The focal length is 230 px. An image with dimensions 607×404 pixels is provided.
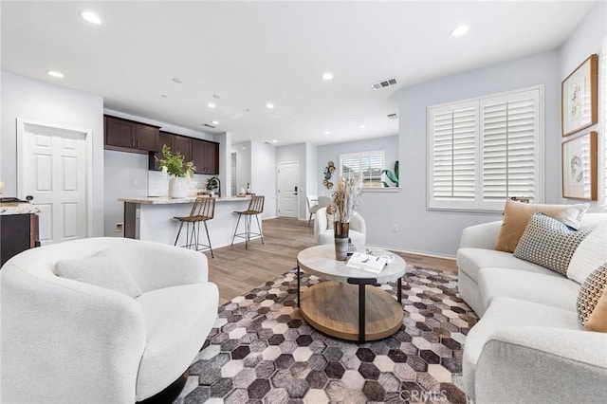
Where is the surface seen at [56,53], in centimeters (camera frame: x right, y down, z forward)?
(-292, -175, 269)

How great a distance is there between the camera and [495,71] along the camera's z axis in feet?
9.82

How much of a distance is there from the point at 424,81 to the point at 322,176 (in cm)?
503

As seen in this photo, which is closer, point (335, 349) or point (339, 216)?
point (335, 349)

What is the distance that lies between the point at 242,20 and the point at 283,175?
6196 mm

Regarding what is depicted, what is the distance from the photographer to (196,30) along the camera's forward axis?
7.63ft

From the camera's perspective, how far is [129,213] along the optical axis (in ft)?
11.3

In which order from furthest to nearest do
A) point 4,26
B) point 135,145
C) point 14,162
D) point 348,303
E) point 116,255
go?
1. point 135,145
2. point 14,162
3. point 4,26
4. point 348,303
5. point 116,255

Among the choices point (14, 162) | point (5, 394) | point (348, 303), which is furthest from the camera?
point (14, 162)

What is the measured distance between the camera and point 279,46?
2.59 meters

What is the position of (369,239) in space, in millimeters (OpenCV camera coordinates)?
(1179, 670, 4074)

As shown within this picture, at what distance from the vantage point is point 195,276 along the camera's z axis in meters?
1.50

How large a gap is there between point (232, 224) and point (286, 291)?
2610 millimetres

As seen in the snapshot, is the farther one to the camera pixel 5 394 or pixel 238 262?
pixel 238 262

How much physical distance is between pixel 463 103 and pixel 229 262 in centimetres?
401

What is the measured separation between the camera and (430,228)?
11.4 ft

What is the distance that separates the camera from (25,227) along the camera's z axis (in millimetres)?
1970

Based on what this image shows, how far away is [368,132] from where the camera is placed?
6.51m

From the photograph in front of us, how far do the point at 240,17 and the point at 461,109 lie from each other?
3.03m

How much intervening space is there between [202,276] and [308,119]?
457 cm

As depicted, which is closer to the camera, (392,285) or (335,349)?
(335,349)

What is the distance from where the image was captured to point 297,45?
256 cm

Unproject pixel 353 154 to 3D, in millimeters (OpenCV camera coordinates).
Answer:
(1676, -1613, 7672)
